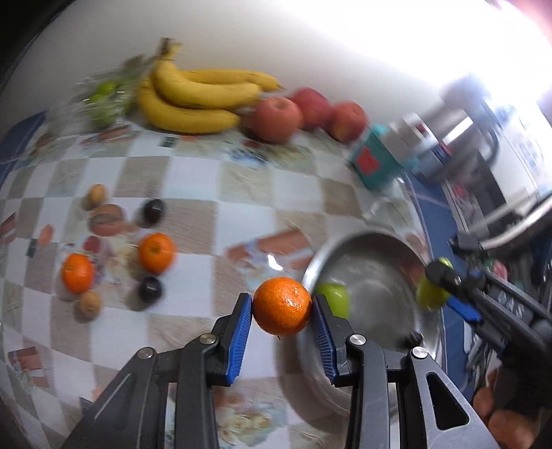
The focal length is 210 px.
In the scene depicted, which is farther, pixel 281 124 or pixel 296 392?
pixel 281 124

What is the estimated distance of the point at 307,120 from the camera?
30.2 centimetres

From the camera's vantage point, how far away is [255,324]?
196 millimetres

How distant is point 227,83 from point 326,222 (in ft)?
0.816

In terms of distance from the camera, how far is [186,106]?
8.81 inches

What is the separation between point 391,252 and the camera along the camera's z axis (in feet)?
0.872

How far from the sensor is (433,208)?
0.390m

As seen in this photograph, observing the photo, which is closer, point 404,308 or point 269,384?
point 269,384

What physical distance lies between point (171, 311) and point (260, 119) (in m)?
0.255

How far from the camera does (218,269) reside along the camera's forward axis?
20.3 cm

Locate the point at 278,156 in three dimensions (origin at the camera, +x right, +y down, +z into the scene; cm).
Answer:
(-0.1, -12.2, 28.2)

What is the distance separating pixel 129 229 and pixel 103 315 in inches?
3.75

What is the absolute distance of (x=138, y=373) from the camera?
50 millimetres

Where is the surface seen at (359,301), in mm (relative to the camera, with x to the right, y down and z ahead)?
(99, 71, 241)

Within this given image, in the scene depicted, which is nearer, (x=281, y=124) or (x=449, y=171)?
(x=281, y=124)

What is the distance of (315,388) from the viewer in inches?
6.17

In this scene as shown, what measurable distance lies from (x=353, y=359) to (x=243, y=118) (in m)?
0.348

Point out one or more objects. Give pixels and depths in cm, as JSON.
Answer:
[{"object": "firm orange", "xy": [282, 306], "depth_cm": 10.7}]
